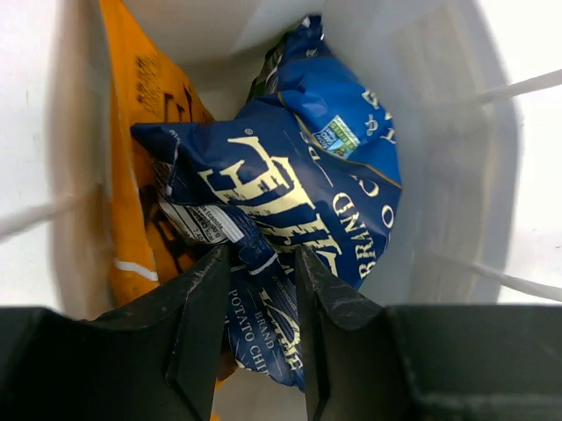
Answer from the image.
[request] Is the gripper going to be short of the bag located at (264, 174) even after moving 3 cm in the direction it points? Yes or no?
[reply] No
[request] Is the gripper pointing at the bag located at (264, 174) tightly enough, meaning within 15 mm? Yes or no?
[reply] No
